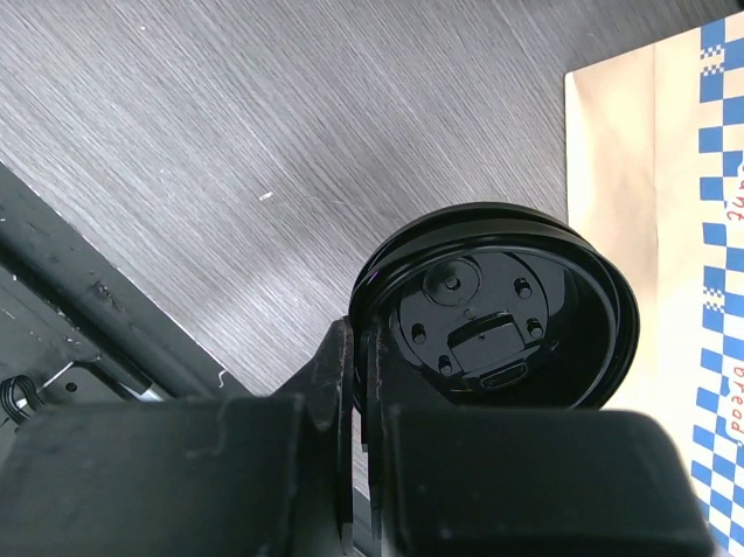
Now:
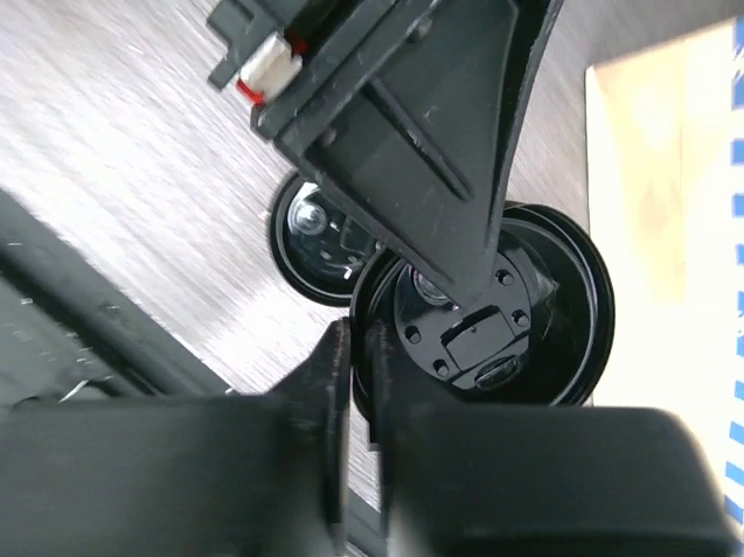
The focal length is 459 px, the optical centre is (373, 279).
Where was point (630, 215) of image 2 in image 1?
[607, 204]
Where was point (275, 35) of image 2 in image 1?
moved
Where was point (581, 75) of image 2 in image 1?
[561, 78]
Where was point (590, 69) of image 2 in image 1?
[569, 75]
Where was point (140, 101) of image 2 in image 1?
[146, 78]
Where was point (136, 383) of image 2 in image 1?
[125, 366]
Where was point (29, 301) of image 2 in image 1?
[16, 278]
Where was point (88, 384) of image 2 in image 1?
[75, 365]
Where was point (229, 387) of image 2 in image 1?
[222, 369]
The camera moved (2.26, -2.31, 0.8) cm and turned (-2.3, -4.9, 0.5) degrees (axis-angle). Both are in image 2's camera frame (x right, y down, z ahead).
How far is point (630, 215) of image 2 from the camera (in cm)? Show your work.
Match in image 1: (607, 204)
Lens distortion: small
Without the rotation = (607, 204) rotated by (2.3, 4.9, -0.5) degrees = (660, 178)
Parallax in y = 178 - 215 = -37 px
Pixels from centre = 178 - 279 = -101 px
Depth = (focal length × move down - pixels from centre × move ahead) / parallax = (459 × (-2.31) - (-101) × 0.8) / (-37) = (-1060.29 - (-80.8)) / (-37) = -979.49 / (-37) = 26.5 cm
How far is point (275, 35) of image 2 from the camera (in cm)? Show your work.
Match in image 1: it moved, so can't triangulate
Depth ≈ 7.6 cm
